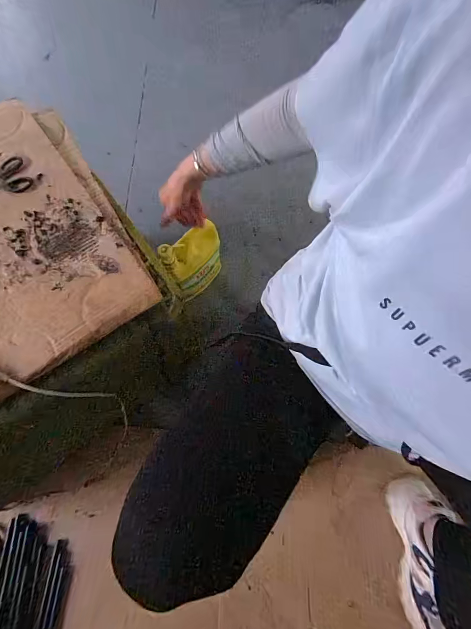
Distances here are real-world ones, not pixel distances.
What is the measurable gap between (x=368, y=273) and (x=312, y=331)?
14.2 cm

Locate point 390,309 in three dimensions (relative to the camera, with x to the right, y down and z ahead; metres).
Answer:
(0.110, -0.006, 0.233)

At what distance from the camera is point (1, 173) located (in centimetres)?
52.0

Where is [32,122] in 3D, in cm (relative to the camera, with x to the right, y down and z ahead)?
(-39.6, -37.8, 55.9)

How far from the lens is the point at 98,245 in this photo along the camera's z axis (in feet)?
1.604

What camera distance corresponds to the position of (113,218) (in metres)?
0.510

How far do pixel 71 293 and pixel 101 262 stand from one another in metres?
0.065

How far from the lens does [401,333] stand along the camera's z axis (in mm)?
233

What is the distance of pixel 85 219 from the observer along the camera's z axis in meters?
0.505

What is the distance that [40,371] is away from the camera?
43.7cm

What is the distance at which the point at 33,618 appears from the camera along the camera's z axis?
2.152 ft

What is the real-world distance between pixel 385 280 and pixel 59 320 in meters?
0.433

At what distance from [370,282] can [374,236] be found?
0.116 ft

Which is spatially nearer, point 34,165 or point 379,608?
point 34,165

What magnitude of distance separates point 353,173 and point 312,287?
151mm

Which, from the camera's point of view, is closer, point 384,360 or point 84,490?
point 384,360

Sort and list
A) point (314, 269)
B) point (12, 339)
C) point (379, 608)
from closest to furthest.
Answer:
point (314, 269)
point (12, 339)
point (379, 608)

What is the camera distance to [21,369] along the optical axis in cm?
43.5

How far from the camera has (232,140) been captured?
1.354ft

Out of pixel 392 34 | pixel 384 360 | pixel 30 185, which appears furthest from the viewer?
pixel 30 185

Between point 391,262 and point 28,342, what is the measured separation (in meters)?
0.474

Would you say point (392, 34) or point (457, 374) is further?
point (457, 374)

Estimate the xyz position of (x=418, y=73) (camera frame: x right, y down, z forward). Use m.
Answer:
(0.089, -0.118, 0.148)
